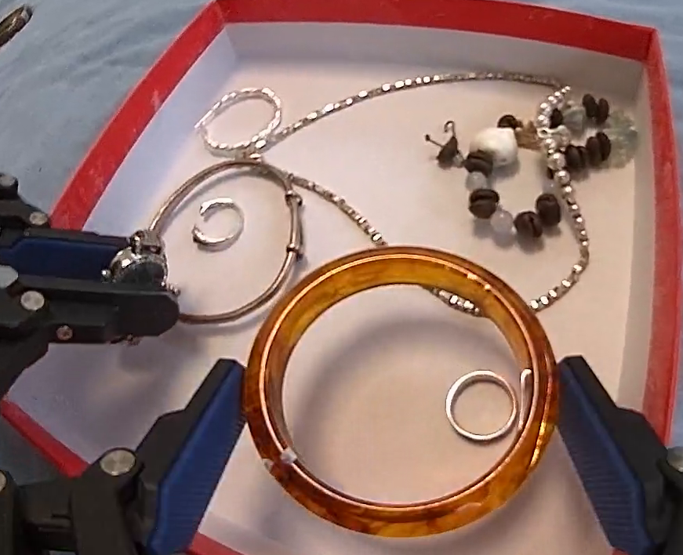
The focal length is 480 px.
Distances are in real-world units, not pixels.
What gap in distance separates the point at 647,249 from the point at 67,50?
0.384 m

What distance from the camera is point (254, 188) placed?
19.0 cm

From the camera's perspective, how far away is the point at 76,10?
13.11 inches

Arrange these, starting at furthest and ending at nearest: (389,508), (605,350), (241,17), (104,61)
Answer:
(104,61)
(241,17)
(605,350)
(389,508)

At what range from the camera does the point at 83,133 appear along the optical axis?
0.758 ft

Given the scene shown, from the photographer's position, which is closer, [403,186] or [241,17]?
[403,186]

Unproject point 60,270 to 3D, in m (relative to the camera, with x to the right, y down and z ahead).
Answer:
(-0.095, 0.000, 0.143)

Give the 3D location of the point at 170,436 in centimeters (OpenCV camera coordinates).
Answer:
(-3.4, 3.1, 8.7)

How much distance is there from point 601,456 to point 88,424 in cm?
16.4

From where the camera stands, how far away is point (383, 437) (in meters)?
0.132

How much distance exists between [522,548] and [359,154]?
0.150 m

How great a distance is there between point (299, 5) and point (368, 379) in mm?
164

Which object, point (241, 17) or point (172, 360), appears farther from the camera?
point (241, 17)

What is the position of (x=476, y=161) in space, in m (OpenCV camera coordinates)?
(0.047, -0.041, 0.161)

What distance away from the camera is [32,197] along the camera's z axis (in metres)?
0.215

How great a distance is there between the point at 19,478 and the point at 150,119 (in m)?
0.162

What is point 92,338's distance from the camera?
12.6cm

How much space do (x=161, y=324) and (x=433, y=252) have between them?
0.286ft

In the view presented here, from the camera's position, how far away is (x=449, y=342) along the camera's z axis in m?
0.141

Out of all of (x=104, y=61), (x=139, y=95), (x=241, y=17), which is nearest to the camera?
(x=139, y=95)

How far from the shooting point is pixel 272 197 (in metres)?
0.185

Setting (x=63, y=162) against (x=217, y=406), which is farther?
(x=63, y=162)

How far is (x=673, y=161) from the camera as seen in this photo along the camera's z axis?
0.351ft
